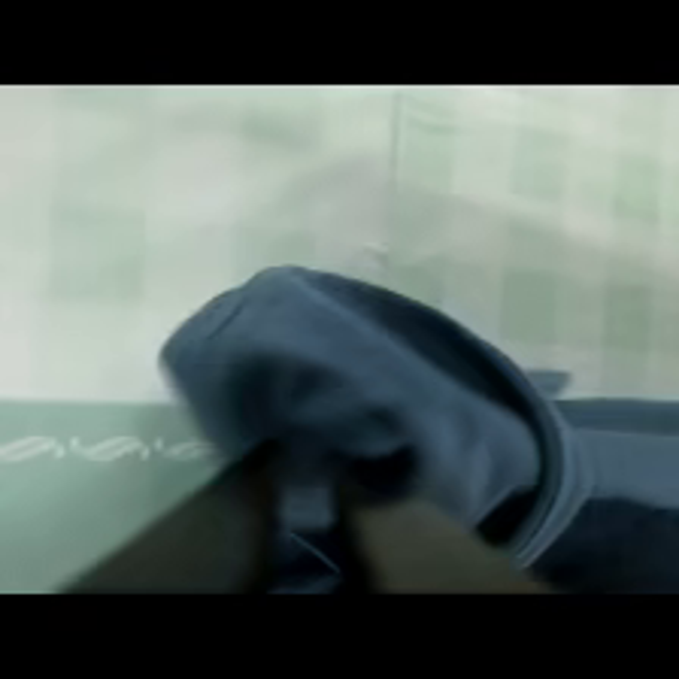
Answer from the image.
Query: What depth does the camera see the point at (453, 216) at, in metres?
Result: Maybe 0.388 m.
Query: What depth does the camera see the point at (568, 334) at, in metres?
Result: Maybe 0.425 m.
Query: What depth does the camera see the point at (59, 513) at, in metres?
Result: Maybe 0.299 m.
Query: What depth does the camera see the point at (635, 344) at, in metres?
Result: Maybe 0.449 m.
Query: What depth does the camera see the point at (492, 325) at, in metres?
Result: Maybe 0.400 m.
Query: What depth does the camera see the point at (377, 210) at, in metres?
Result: Maybe 0.367 m.
